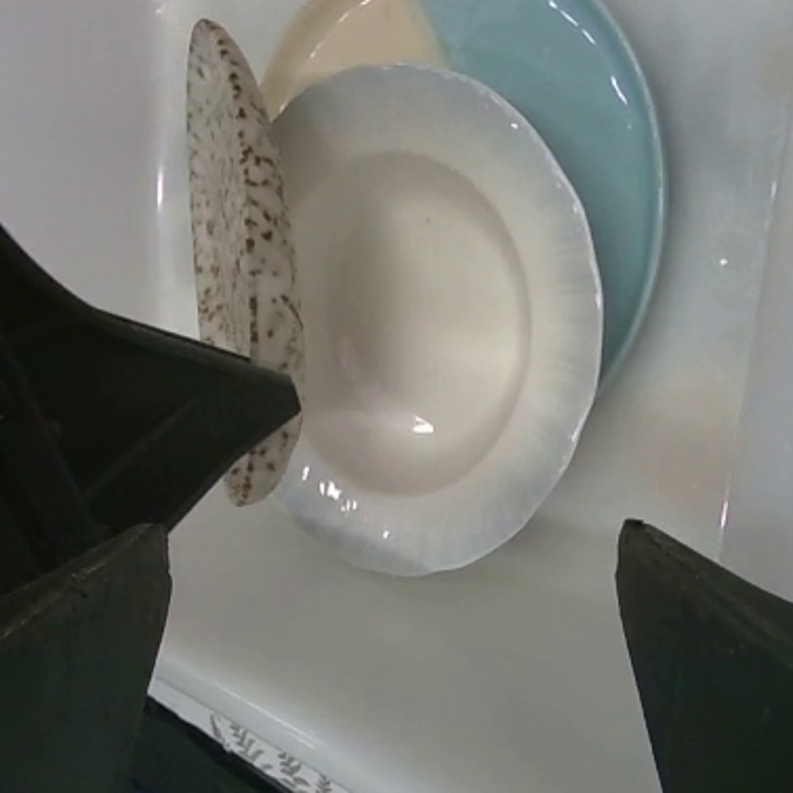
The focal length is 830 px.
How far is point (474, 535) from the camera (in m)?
0.287
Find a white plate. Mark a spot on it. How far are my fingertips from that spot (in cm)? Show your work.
Where the fingertips would meet: at (392, 540), depth ~ 14.9 cm
White plate: at (438, 219), depth ~ 31.4 cm
Forward = object depth - fingertip depth = 31.4 - 14.9 = 16.5 cm
Right of the fingertips ~ 1.6 cm
Down from the fingertips ~ -10.0 cm
Straight-line distance = sqrt(forward**2 + right**2 + down**2) = sqrt(16.5**2 + 1.6**2 + (-10.0)**2) = 19.4 cm
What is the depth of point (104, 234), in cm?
42.4
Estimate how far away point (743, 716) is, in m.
0.093
